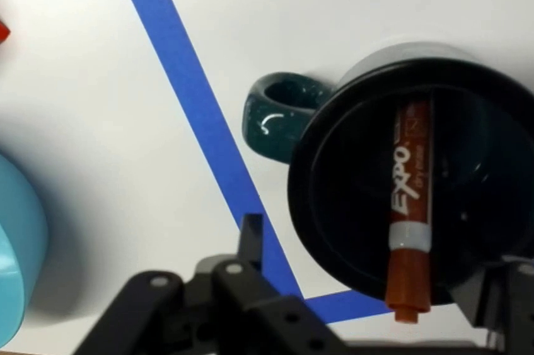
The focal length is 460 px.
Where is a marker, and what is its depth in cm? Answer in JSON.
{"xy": [408, 211], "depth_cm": 19.2}
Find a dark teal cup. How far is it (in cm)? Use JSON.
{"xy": [423, 69], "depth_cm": 16.2}
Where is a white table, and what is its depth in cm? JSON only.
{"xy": [120, 117], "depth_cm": 29.9}
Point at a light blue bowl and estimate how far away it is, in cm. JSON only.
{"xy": [19, 211], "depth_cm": 30.0}
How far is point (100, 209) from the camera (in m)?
0.334
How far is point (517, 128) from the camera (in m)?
0.170
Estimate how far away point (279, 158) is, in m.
0.200
